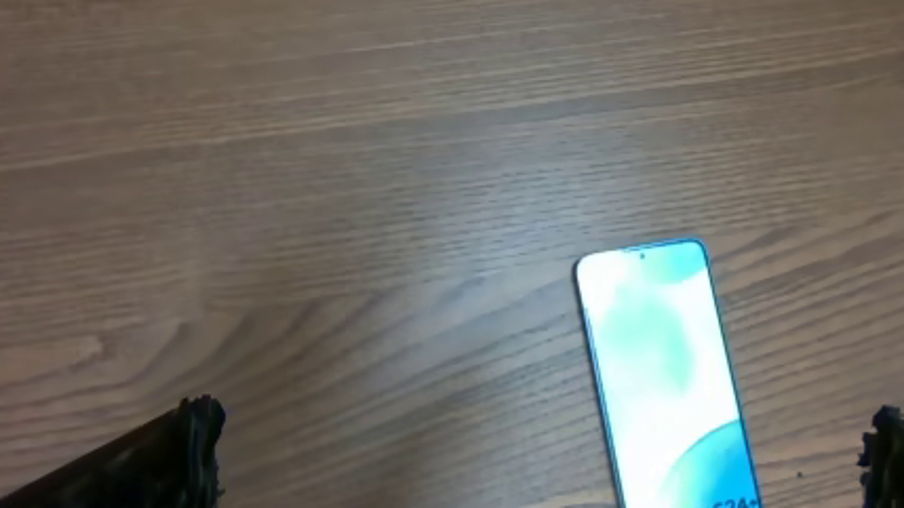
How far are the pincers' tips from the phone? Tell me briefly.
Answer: 28.3 centimetres, roughly.
